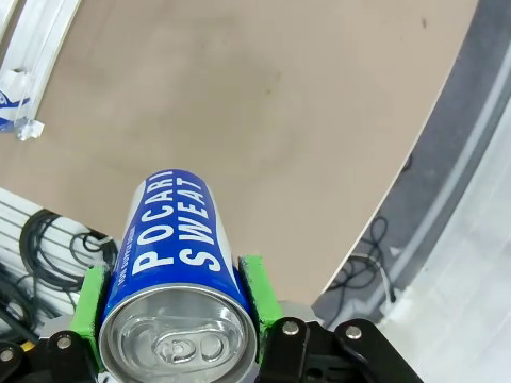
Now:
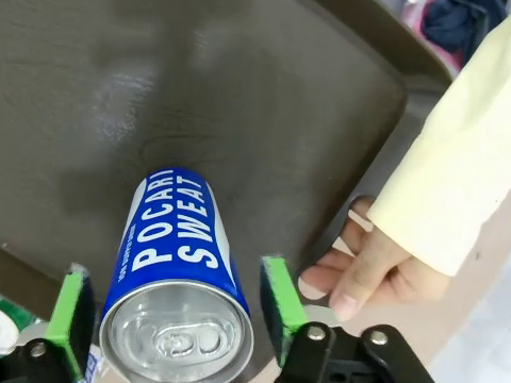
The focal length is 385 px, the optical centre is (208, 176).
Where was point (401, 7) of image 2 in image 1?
out of view
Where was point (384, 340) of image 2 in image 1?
on the gripper
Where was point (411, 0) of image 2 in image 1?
out of view
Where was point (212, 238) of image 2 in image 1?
on the gripper
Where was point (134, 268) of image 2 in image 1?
on the gripper
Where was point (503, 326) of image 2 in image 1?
out of view
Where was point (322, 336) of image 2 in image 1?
on the gripper
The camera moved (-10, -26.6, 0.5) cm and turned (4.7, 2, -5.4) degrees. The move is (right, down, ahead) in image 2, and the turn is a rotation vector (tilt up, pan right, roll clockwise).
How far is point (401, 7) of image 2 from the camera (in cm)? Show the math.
Same point in image 1: out of view, so can't triangulate
Depth ≈ 112.9 cm
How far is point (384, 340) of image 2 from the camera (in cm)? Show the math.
Same point in image 1: it moves with the camera, so can't triangulate
Depth ≈ 9.3 cm
